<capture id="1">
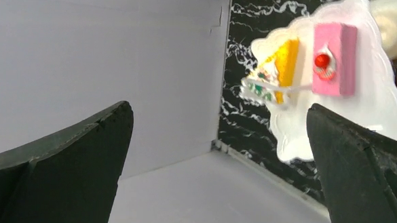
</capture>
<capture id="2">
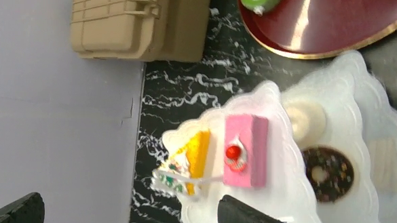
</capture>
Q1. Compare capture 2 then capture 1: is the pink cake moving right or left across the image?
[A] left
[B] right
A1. B

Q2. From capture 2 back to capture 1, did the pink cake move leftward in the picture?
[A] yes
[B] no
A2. B

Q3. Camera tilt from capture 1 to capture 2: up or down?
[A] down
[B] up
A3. B

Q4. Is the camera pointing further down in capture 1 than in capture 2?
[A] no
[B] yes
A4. B

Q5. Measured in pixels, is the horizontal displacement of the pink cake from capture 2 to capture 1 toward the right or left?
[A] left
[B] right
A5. B

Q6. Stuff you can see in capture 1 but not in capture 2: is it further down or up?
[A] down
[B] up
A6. A

